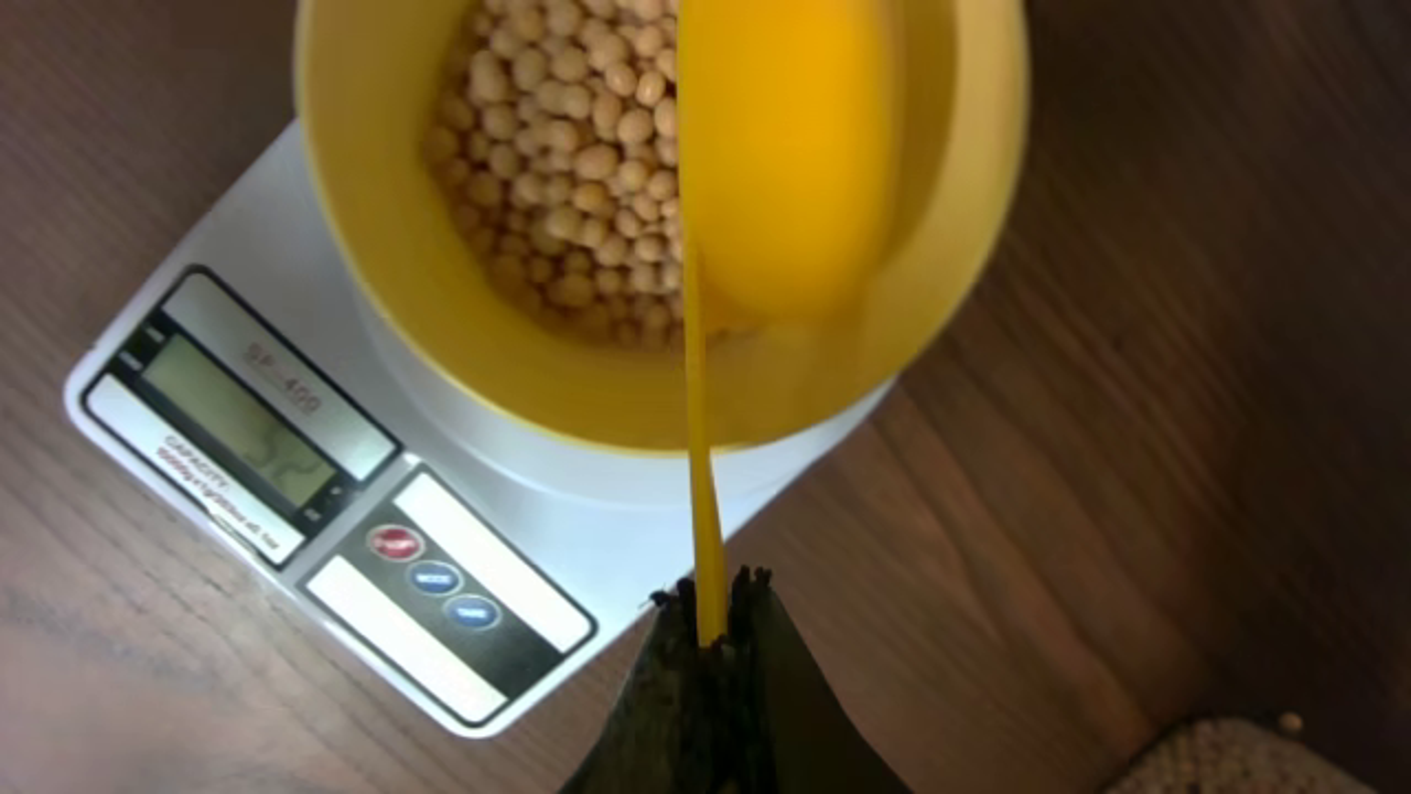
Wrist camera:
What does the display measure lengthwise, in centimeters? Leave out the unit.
5.1

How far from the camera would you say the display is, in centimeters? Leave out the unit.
18.2

